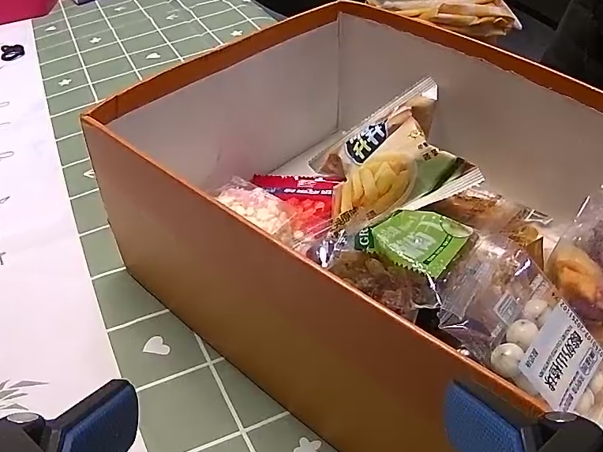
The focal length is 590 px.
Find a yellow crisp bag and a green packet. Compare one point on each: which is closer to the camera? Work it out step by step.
Yellow crisp bag: pixel (379, 172), depth ≈ 33.5 cm
Green packet: pixel (418, 239), depth ≈ 27.1 cm
Depths: 27.1 < 33.5
Closer to the camera: green packet
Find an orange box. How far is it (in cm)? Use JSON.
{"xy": [288, 322], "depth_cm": 23.6}
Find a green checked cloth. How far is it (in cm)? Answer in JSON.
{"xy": [149, 27], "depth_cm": 66.4}
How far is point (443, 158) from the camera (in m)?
0.322
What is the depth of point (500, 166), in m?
0.374
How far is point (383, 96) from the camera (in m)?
0.417
